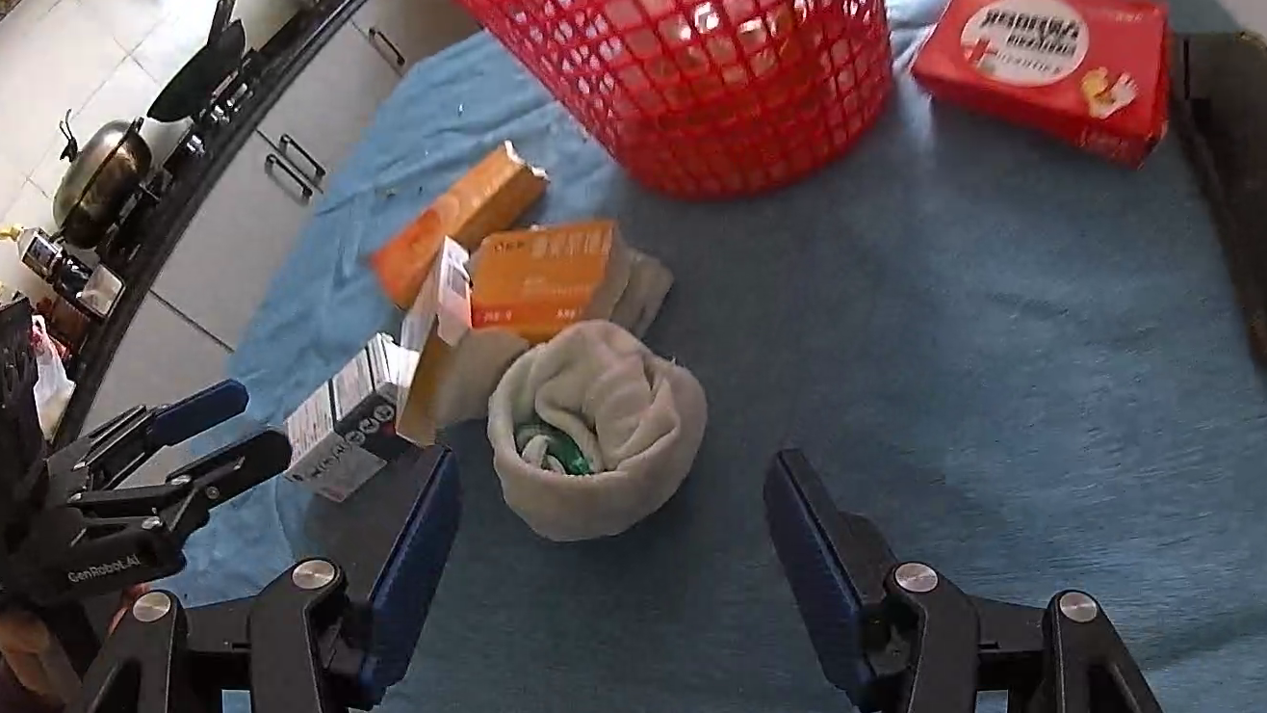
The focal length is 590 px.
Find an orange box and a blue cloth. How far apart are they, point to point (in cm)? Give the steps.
Orange box: at (490, 197), depth ≈ 29.2 cm
Blue cloth: at (994, 330), depth ≈ 15.4 cm
Offset across the image ≈ 18.9 cm
Depth offset = 29.2 − 15.4 = 13.8 cm
Straight-line distance = √(offset across the image² + depth offset²) = √(18.9² + 13.8²) = 23.4 cm
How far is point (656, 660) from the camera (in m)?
0.15
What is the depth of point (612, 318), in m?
0.21
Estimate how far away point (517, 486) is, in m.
0.15
